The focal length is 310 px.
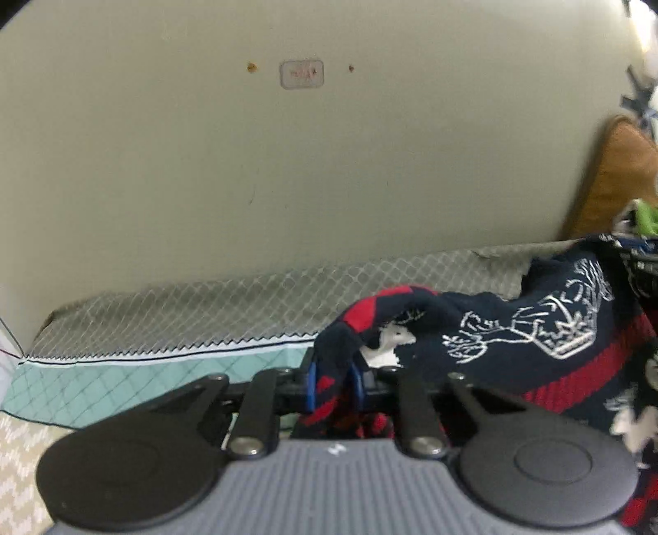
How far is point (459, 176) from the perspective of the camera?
10.78 inches

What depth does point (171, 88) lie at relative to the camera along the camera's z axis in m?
0.183

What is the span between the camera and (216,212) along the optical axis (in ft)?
0.853

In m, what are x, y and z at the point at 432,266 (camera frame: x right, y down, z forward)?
(0.096, -0.019, 0.299)

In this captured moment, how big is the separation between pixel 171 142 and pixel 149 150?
0.023m

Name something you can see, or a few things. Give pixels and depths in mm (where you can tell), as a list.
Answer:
- plain wall (288, 164): 246 mm
- small navy knit sweater (534, 330)

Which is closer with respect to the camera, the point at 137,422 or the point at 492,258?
the point at 137,422

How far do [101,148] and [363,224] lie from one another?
0.263 metres

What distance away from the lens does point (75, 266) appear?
25.6 centimetres

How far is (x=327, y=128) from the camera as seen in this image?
0.231 meters

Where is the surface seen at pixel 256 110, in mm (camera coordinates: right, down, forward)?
(-63, -139, 212)

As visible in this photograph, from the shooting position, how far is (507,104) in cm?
22.8

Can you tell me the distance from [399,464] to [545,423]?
0.041 metres

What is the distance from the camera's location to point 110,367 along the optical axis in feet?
0.739

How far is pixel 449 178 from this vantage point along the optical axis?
27.3 centimetres

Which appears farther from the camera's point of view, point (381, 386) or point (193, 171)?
point (193, 171)

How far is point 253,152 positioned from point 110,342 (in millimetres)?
233

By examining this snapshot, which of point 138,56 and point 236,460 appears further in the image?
point 138,56
